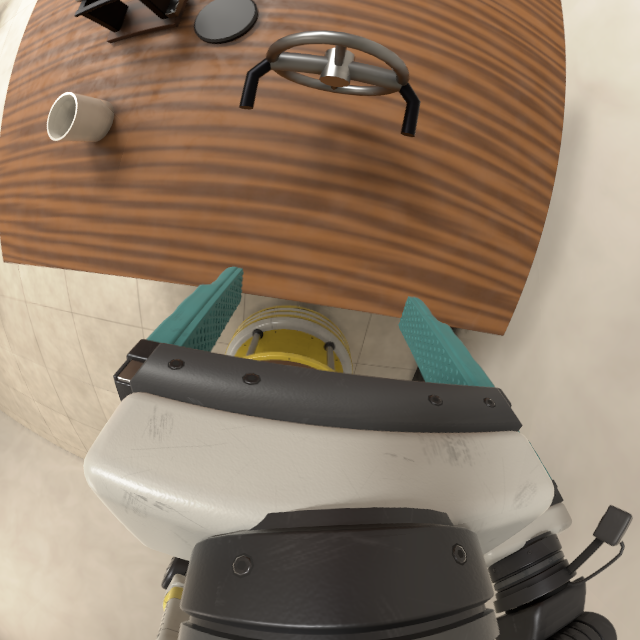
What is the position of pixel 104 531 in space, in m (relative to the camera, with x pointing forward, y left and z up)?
(1.552, 2.048, -2.010)

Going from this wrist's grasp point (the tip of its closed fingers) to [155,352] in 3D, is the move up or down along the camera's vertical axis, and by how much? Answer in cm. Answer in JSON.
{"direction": "down", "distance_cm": 2.4}

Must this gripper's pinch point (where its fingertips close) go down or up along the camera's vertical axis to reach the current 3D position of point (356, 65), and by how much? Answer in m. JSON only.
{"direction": "up", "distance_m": 0.241}

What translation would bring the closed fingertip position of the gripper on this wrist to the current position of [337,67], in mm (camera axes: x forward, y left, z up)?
(11, -14, 233)

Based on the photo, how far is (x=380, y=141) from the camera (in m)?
0.344

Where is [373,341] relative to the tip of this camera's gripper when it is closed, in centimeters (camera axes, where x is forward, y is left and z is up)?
(119.9, -26.4, -12.2)

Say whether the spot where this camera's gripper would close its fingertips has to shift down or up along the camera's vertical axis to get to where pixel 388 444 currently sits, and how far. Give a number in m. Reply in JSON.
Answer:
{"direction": "down", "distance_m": 0.041}

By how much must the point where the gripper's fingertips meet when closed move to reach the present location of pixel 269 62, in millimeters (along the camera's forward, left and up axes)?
(12, 54, 247)

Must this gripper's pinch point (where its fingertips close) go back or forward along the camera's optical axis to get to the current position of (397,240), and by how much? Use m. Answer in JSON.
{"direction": "forward", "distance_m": 0.228}

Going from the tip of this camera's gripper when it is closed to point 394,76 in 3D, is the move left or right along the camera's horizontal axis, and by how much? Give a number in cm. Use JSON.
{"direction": "right", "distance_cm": 7.2}

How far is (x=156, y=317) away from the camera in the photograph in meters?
1.316

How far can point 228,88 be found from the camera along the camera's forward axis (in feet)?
0.985

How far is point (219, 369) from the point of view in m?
0.069

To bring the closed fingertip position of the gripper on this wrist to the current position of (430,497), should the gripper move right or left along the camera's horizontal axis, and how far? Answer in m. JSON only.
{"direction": "right", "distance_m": 0.018}

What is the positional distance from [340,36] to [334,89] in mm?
136

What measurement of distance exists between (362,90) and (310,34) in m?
0.135

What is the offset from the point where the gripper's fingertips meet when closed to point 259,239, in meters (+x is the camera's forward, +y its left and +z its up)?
(0.227, 0.096, 0.109)

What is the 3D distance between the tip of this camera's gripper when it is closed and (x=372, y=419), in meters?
0.129

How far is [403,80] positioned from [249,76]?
0.508ft

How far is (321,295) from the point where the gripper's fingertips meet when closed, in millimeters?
271
